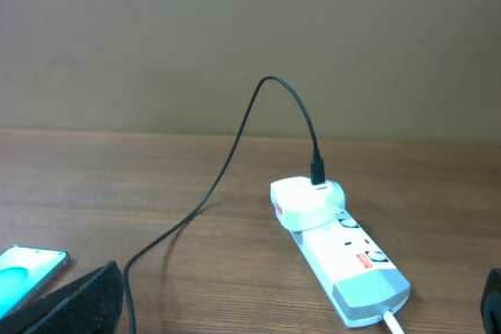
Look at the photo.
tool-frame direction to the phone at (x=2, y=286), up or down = down
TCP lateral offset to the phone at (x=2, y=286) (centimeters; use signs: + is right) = -26.6
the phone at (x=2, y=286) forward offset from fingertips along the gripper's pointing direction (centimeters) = 17.3
